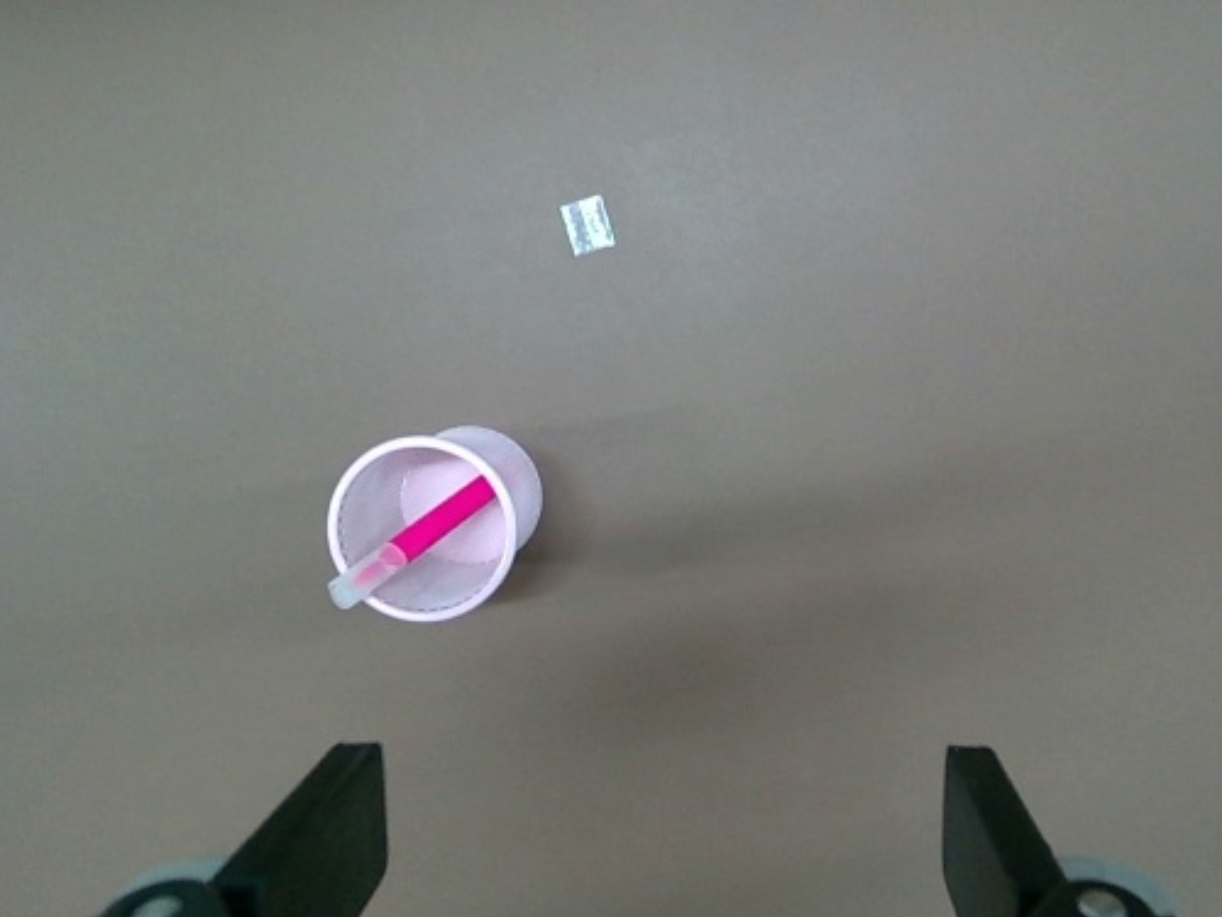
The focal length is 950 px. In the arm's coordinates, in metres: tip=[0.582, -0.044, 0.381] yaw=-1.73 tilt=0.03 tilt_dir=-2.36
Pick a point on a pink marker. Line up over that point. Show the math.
Pink marker: pixel (365, 575)
Where the gripper would land: (696, 448)
Error right in the picture ≈ -0.156 m
Error up in the picture ≈ -0.042 m
Picture right, in the arm's axes = (cos(yaw), sin(yaw)) = (cos(-1.73), sin(-1.73)) = (-0.159, -0.987)
Picture up, in the arm's axes = (-sin(yaw), cos(yaw)) = (0.987, -0.159)
Move = error right × picture right + error up × picture up = -0.156 × (-0.159, -0.987) + (-0.042) × (0.987, -0.159) = (-0.017, 0.161) m
Target = tip + move = (0.582, -0.044) + (-0.017, 0.161) = (0.565, 0.117) m
Distance to move = √((-0.017)² + 0.161²) = 0.162 m
Already lined up (within 0.02 m)? 0.162 ≥ 0.02, so no
